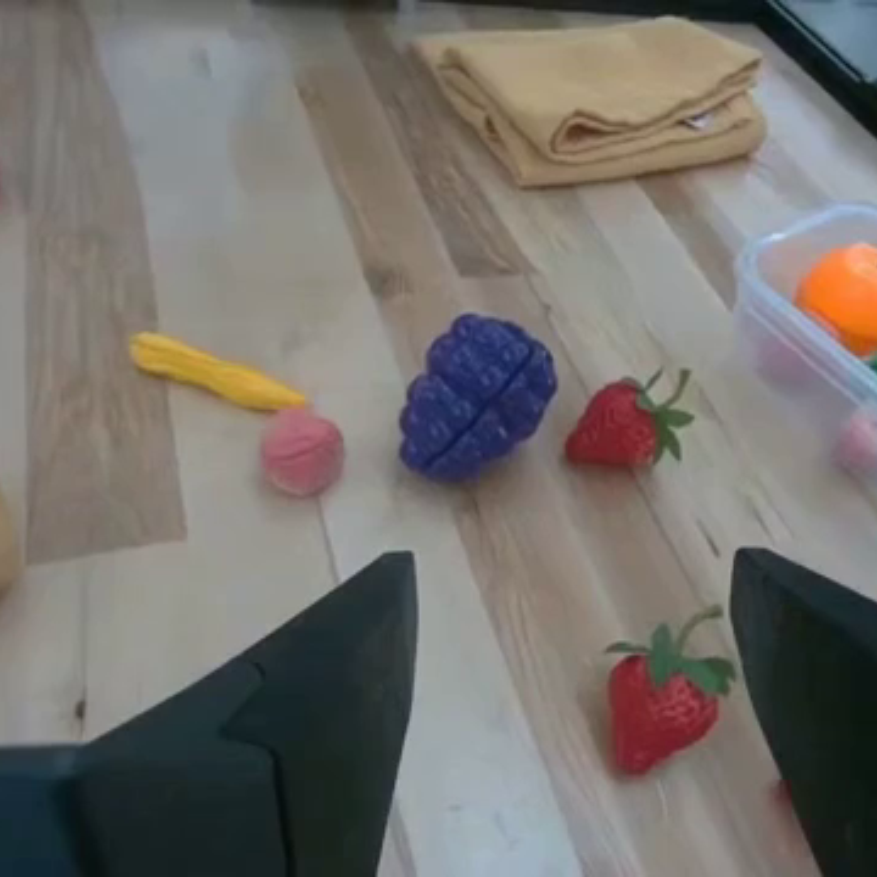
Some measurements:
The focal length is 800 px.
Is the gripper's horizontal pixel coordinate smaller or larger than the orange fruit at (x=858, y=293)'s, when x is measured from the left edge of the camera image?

Smaller

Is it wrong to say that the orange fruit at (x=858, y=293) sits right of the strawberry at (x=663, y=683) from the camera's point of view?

No

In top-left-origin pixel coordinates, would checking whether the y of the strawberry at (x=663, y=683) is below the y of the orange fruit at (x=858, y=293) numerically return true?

No

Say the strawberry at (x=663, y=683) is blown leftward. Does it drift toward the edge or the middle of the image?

The middle

